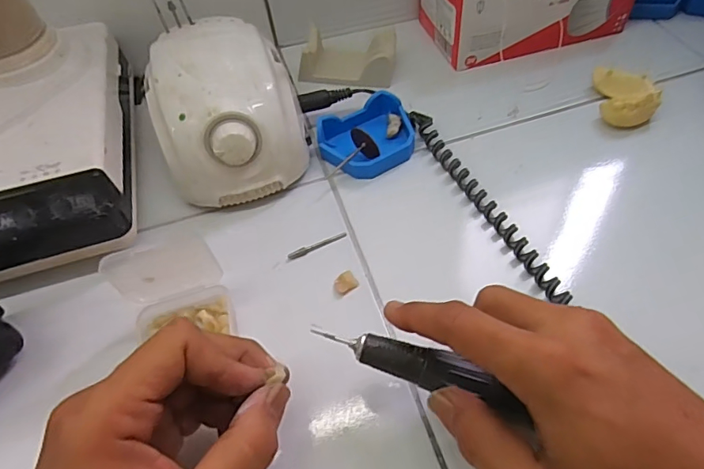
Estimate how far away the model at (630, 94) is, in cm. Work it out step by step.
Opposite edges: (595, 91), (661, 91)
Actual span ≈ 6.0 cm
Apparent span = 661 - 595 = 66 px
Focal length ≈ 480 px
Distance = focal length * actual span / apparent span = 480 * 6.0 / 66 = 43.6 cm
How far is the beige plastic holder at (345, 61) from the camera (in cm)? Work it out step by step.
Opposite edges: (301, 55), (396, 59)
Actual span ≈ 9.2 cm
Apparent span = sqrt((396 - 301)^2 + (59 - 55)^2) = 95 px
Distance = focal length * actual span / apparent span = 480 * 9.2 / 95 = 46.5 cm
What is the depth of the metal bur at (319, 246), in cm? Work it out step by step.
Opposite edges: (286, 259), (346, 232)
Actual span ≈ 4.7 cm
Apparent span = sqrt((346 - 286)^2 + (259 - 232)^2) = 66 px
Distance = focal length * actual span / apparent span = 480 * 4.7 / 66 = 34.2 cm
